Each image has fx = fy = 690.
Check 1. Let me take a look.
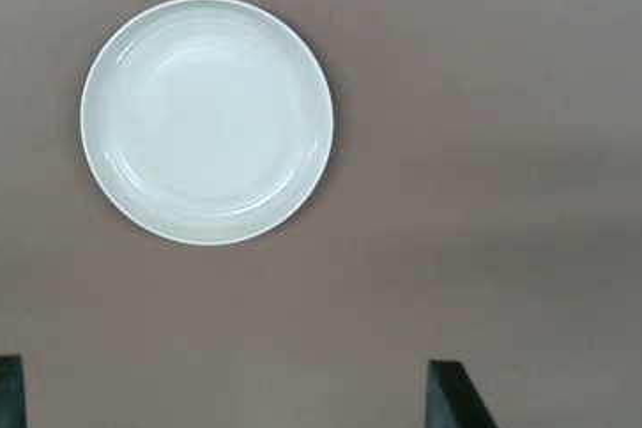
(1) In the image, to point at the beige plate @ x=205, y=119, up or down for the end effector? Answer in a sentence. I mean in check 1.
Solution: For the jaws to point directly at the beige plate @ x=205, y=119, the camera frame direction is up.
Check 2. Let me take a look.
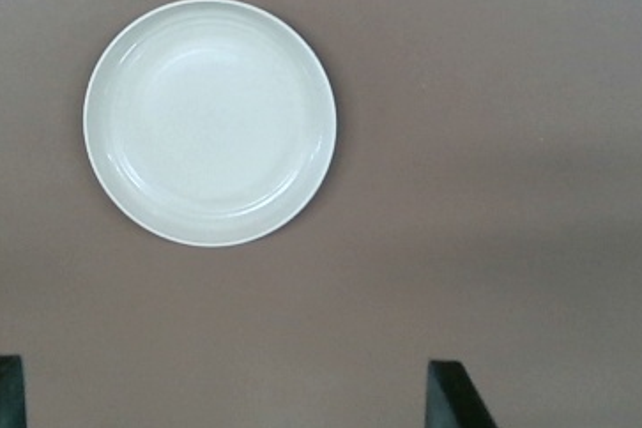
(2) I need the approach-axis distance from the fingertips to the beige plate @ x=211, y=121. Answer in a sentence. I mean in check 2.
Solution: Along the gripper's pointing direction, the beige plate @ x=211, y=121 lies ahead of the fingertips by 16 inches.
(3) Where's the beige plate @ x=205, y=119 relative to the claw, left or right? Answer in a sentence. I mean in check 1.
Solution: In the photo, the beige plate @ x=205, y=119 is found to the left of the gripper.
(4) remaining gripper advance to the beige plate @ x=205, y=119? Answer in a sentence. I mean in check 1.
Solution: In the gripper's forward direction, the gap from the tips to the beige plate @ x=205, y=119 measures 16 inches.
